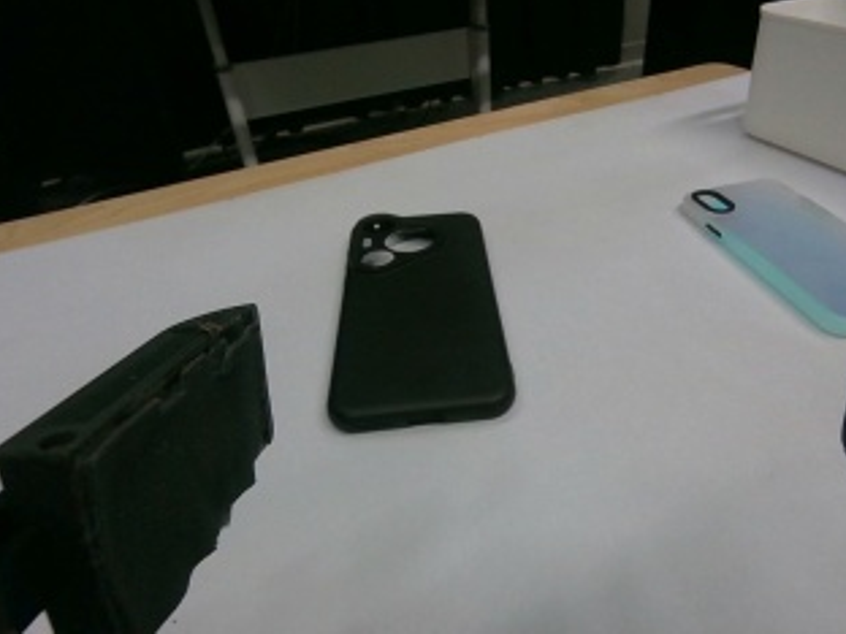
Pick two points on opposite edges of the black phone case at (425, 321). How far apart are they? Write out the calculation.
Physical size ≈ 7.5 cm
Endpoints: (340, 324), (500, 319)
Size in pixels = √((500 − 340)² + (324 − 319)²) = 160 px
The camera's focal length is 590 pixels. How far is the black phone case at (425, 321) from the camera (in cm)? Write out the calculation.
Distance from the camera = focal length × physical size ÷ size in pixels = 590 × 7.5 ÷ 160 = 27.7 cm
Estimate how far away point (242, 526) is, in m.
0.206
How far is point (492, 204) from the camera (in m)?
0.395
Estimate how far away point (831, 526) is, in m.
0.203
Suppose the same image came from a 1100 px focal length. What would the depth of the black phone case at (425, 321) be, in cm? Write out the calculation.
Distance from the camera = focal length × physical size ÷ size in pixels = 1100 × 7.5 ÷ 160 = 51.6 cm
